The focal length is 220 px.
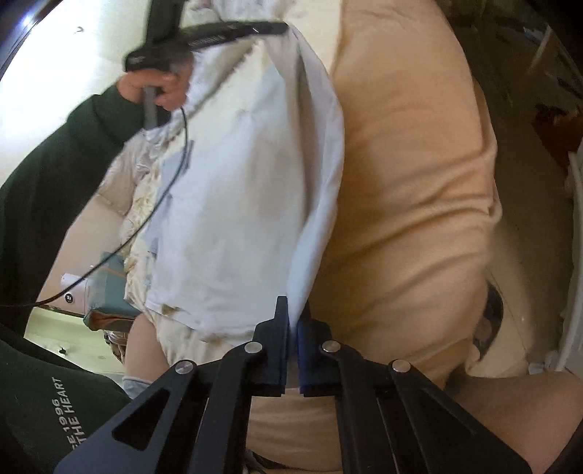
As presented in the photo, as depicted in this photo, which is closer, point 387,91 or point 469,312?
point 469,312

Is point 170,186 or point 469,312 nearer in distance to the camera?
point 469,312

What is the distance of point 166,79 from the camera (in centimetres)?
16.1

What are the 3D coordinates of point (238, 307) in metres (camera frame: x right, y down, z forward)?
(-0.061, 0.072, 0.240)

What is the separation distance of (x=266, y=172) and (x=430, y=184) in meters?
0.179

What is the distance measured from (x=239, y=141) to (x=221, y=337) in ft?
0.929

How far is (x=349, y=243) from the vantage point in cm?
17.7

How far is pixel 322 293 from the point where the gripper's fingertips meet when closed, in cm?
5.7

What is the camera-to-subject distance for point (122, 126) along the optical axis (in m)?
0.190

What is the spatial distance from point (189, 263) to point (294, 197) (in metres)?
0.259

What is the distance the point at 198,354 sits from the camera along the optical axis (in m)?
0.270

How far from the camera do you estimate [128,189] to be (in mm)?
1302

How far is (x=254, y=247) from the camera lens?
24.5 cm

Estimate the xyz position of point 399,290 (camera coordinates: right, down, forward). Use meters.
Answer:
(0.076, 0.033, 0.147)

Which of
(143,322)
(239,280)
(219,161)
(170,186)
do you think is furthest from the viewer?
(170,186)

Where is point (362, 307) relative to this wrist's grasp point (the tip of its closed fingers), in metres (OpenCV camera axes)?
(0.050, 0.012, 0.030)

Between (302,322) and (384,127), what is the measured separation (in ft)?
0.580

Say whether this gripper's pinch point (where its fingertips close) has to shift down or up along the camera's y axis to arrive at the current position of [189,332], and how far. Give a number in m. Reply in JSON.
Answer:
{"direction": "down", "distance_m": 0.100}

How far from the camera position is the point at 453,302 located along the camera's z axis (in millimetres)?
127

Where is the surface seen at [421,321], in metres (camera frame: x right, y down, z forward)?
(0.090, 0.055, 0.133)

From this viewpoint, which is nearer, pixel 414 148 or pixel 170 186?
pixel 414 148

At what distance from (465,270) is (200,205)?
404mm

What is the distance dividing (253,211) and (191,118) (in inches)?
28.88

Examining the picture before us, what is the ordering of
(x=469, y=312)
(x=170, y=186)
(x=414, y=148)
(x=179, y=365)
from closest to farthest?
(x=179, y=365) < (x=469, y=312) < (x=414, y=148) < (x=170, y=186)

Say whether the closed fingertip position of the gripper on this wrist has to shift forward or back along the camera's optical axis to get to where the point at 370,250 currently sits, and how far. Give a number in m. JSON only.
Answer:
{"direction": "forward", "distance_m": 0.037}

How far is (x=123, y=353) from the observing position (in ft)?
2.019

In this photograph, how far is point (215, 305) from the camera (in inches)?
10.64
